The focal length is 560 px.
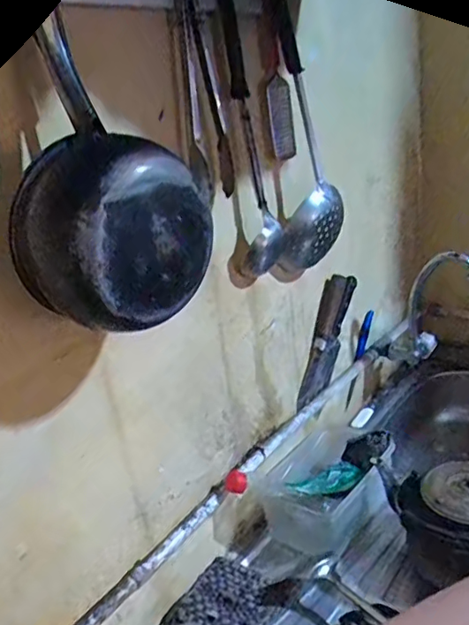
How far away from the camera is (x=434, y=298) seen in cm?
159.7

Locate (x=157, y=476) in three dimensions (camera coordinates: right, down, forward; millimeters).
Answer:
(-108, 230, 787)

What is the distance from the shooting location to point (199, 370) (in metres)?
0.825

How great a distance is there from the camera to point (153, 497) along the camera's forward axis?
0.782 m

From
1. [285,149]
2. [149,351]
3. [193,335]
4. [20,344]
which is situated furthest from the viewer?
[285,149]

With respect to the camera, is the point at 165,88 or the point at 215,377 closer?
the point at 165,88

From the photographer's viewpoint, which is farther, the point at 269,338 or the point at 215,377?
the point at 269,338

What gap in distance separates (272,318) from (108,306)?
20.44 inches

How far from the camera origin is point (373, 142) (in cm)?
135.8

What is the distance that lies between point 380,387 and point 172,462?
0.781 meters

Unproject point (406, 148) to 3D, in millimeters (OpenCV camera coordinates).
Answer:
(435, -413, 1438)

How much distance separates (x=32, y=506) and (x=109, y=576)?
15.9 centimetres

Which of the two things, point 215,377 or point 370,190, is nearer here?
point 215,377

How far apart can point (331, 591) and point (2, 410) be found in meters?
0.537

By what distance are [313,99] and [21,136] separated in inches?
39.54

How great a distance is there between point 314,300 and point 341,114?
564mm

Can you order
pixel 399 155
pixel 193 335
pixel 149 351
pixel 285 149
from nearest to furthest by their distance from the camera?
pixel 149 351
pixel 193 335
pixel 285 149
pixel 399 155

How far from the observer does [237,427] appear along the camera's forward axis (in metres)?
0.918

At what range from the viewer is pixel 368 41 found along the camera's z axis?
1.145 m

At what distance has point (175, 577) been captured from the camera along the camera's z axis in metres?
0.824

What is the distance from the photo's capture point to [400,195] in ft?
4.846

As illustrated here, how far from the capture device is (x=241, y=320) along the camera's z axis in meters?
0.909

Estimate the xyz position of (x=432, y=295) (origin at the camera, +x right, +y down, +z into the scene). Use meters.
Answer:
(0.558, -0.048, 1.591)
